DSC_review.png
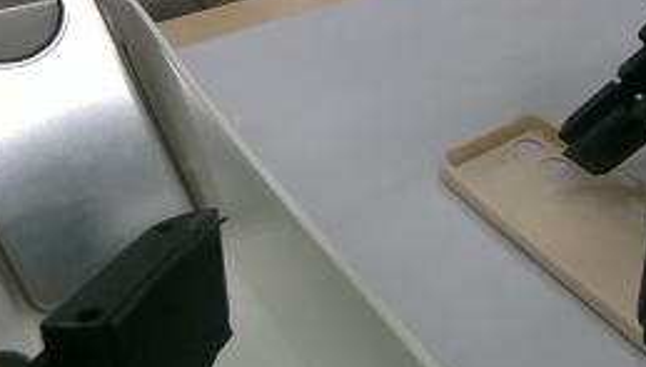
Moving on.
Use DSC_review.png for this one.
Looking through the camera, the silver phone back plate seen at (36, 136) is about 24.5 cm away.
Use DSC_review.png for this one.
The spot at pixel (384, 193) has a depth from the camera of 29.3 cm.
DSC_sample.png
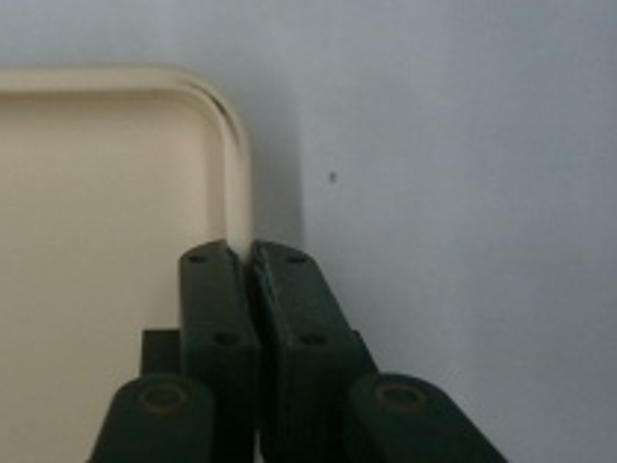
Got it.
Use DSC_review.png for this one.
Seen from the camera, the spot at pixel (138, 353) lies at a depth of 7.1 cm.
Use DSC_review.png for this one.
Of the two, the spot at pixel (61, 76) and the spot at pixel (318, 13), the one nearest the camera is the spot at pixel (61, 76).
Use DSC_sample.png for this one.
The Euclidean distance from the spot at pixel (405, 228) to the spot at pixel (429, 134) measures 1.8 cm.
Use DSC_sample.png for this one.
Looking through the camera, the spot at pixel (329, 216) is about 12.5 cm away.
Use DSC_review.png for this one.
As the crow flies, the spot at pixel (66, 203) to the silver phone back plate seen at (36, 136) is 3.1 cm.
